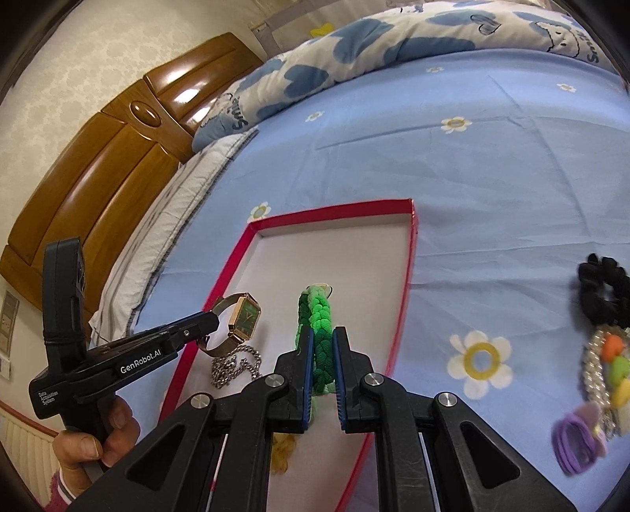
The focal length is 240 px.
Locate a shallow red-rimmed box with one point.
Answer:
(410, 252)

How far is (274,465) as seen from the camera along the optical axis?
0.452ft

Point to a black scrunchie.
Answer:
(604, 292)

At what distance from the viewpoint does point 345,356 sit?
0.291 ft

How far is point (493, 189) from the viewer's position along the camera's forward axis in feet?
0.587

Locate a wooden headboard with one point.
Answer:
(118, 158)

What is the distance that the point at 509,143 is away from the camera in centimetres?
19.0

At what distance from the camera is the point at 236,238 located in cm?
35.4

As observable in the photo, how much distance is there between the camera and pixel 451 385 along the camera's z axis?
0.126 m

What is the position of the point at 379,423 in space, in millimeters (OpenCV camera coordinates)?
(17, 44, 59)

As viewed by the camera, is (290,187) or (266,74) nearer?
(290,187)

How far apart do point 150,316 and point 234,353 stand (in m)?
0.288

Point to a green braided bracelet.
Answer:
(315, 315)

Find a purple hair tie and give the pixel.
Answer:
[577,441]

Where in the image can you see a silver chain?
(232, 366)

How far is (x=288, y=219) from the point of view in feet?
0.921

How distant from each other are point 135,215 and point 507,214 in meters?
1.031

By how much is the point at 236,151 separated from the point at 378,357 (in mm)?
679

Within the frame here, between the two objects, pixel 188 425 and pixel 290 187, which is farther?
pixel 290 187

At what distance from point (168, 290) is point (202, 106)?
1.003 metres

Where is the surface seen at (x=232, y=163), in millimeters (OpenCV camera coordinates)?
(-242, -298, 596)

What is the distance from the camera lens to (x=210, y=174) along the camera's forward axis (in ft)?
1.884
